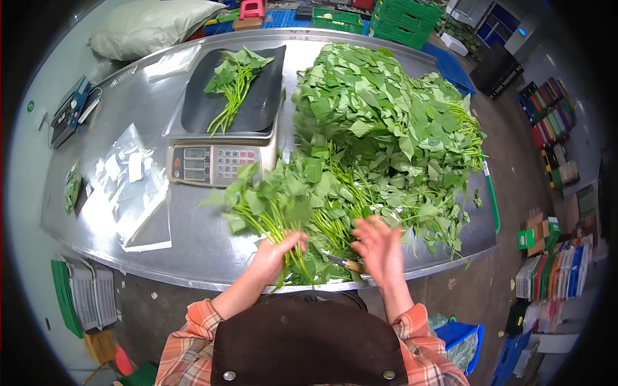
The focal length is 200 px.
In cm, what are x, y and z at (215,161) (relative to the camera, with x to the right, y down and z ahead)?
(-25.5, -8.3, 47.2)

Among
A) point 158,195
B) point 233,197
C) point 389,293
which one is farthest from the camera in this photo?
point 158,195

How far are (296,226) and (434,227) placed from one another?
1.463 ft

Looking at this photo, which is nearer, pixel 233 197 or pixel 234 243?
pixel 233 197

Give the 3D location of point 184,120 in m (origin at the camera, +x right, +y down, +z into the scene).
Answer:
(-0.343, -0.194, 0.420)

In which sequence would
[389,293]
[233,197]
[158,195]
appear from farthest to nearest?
[158,195] > [233,197] > [389,293]

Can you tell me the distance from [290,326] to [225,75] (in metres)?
0.59

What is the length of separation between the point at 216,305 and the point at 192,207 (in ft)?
0.99

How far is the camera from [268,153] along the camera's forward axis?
482mm

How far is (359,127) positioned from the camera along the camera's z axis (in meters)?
0.37

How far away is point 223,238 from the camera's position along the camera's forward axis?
0.47m

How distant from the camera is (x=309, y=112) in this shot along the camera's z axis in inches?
16.24

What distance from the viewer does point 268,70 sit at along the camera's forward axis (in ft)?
1.64

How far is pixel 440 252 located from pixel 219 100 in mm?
806

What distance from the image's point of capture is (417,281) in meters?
1.25

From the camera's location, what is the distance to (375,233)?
384 mm

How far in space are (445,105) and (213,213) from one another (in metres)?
0.72

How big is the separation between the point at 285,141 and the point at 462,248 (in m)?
0.72

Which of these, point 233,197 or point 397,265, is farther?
point 233,197

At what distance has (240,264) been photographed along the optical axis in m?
0.46

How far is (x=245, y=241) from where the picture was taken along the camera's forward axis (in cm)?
48.0

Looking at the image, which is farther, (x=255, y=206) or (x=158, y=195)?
(x=158, y=195)

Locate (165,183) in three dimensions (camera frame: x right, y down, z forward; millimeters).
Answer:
(-454, -31, 489)
